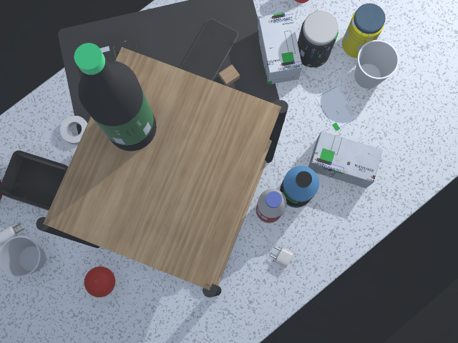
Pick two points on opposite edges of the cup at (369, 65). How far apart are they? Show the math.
Real span ≈ 9.7 cm
Edge pixels: (355, 76), (393, 48)
Span in the image = √((393 - 355)² + (76 - 48)²) = 47 px
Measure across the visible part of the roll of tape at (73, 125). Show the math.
Real span ≈ 6.0 cm
Edge pixels: (66, 141), (78, 115)
Span in the image = √((78 - 66)² + (141 - 115)²) = 29 px
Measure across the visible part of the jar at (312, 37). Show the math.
Real span ≈ 7.2 cm
Edge pixels: (299, 34), (334, 43)
Span in the image = √((334 - 299)² + (43 - 34)²) = 36 px
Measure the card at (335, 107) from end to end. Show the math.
Real span ≈ 8.4 cm
Edge pixels: (326, 92), (346, 125)
Span in the image = √((346 - 326)² + (125 - 92)²) = 39 px
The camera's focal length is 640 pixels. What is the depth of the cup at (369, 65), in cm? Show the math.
Depth = focal length × real span / span in the image = 640 × 9.7 / 47 = 132.1 cm
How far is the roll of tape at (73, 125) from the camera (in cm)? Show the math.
Depth = focal length × real span / span in the image = 640 × 6.0 / 29 = 132.4 cm
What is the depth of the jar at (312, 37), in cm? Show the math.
Depth = focal length × real span / span in the image = 640 × 7.2 / 36 = 128.0 cm
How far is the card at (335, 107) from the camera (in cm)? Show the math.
Depth = focal length × real span / span in the image = 640 × 8.4 / 39 = 137.8 cm
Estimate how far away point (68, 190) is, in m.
0.97
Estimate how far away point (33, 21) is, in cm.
238.3
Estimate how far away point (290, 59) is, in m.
1.33
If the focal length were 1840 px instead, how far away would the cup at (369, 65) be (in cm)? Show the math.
Depth = focal length × real span / span in the image = 1840 × 9.7 / 47 = 379.7 cm
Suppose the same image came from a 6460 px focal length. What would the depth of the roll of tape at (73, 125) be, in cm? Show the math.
Depth = focal length × real span / span in the image = 6460 × 6.0 / 29 = 1336.6 cm
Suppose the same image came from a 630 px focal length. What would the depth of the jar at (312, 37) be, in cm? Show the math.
Depth = focal length × real span / span in the image = 630 × 7.2 / 36 = 126.0 cm
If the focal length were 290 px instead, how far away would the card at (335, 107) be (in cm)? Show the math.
Depth = focal length × real span / span in the image = 290 × 8.4 / 39 = 62.5 cm
